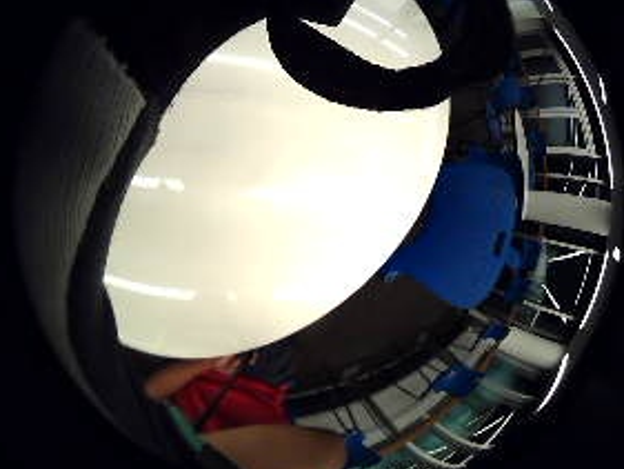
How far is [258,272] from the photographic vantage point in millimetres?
167

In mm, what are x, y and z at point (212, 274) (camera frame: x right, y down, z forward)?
(-99, 41, 151)

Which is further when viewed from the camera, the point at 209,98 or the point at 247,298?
the point at 247,298

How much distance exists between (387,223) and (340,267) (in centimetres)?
8.5

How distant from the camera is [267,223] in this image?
0.523 ft

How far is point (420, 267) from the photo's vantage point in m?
0.461

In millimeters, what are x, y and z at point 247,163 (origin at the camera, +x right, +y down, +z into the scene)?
(-60, -65, 140)

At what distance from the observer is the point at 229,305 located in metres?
0.165

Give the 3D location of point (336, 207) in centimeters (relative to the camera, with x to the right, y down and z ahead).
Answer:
(2.7, -2.9, 17.9)

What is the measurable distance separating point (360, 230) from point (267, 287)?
125 mm

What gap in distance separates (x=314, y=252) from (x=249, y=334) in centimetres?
13.4

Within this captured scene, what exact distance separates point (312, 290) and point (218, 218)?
5.04 inches

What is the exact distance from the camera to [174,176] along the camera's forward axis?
120 mm

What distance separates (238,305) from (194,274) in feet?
0.189

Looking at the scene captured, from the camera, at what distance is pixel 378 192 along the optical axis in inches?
7.54

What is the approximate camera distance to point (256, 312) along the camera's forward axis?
177 millimetres

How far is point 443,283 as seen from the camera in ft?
1.309

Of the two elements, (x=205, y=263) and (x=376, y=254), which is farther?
(x=376, y=254)

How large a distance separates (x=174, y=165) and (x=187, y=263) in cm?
9.4

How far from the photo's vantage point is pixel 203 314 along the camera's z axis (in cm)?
15.7

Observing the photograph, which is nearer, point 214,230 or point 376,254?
point 214,230
